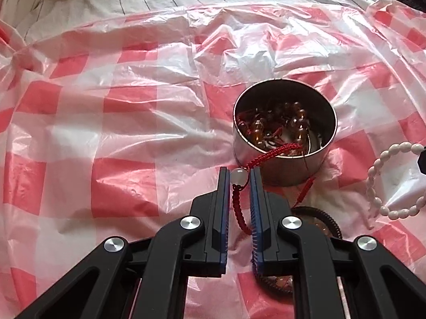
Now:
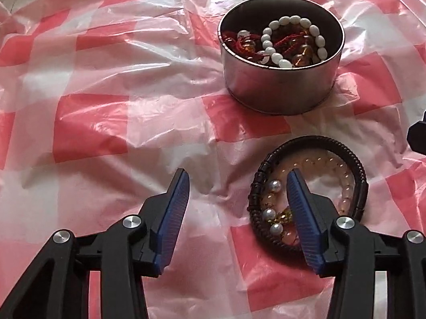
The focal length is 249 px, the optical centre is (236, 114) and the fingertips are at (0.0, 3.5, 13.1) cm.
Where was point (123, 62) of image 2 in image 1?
[148, 130]
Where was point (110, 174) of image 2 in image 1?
[144, 232]
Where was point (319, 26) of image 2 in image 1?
[316, 114]
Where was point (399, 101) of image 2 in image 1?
[377, 174]
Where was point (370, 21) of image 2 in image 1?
[362, 98]
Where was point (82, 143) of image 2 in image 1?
[118, 204]
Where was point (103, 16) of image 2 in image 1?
[124, 75]
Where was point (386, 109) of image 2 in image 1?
[365, 182]
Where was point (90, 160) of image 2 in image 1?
[126, 219]
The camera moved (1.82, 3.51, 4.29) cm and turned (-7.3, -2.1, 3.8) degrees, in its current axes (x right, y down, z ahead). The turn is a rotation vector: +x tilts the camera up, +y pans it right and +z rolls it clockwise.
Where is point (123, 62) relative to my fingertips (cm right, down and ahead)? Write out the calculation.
Same point in image 1: (148, 130)
Lens distortion: too large to triangulate
Depth ≈ 18.7 cm
Right of the camera ≈ -9.2 cm
Down from the camera ≈ -4.3 cm
Offset = (right, down, depth) - fingertips = (-9.2, -4.3, 18.7) - (0.0, 3.5, 13.1) = (-9.2, -7.8, 5.6) cm
Is that point where the fingertips would close? no
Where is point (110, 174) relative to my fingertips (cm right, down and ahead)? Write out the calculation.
Same point in image 1: (144, 232)
Lens distortion: large, but it mostly cancels out here
Without the rotation = (144, 232) rotated by (7.3, 2.1, -3.8) degrees = (165, 199)
Disparity in x = 165 - 110 = 55 px
Pixels from centre = 165 - 236 = -71 px
Depth = (focal length · move right - pixels from centre · move ahead) / disparity = (249 · 1.82 - (-71) · 4.29) / 55 = (453.18 - (-304.59)) / 55 = 757.77 / 55 = 13.8 cm
Right of the camera ≈ -7.9 cm
Down from the camera ≈ 3.8 cm
Offset = (right, down, depth) - fingertips = (-7.9, 3.8, 13.8) - (0.0, 3.5, 13.1) = (-7.9, 0.3, 0.7) cm
Is that point where the fingertips would close? no
